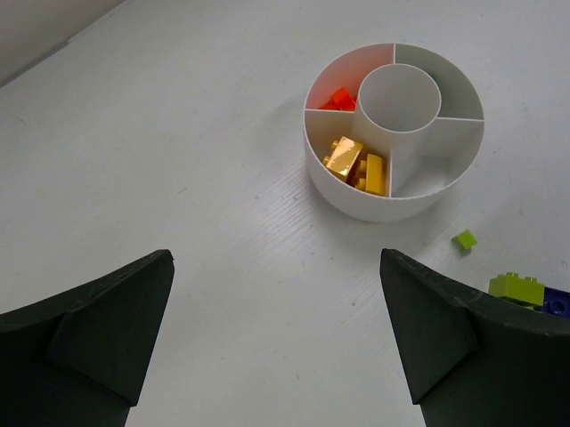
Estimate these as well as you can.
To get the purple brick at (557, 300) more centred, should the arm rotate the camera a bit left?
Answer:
No
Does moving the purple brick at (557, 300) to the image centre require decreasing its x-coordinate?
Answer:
Yes
